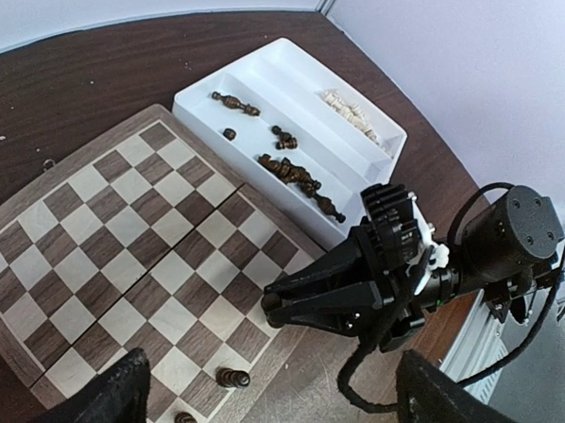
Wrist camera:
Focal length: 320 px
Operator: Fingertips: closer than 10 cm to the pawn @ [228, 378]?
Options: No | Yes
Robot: No
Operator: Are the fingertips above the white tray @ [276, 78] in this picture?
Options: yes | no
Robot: no
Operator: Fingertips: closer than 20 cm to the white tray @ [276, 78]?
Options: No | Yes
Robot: No
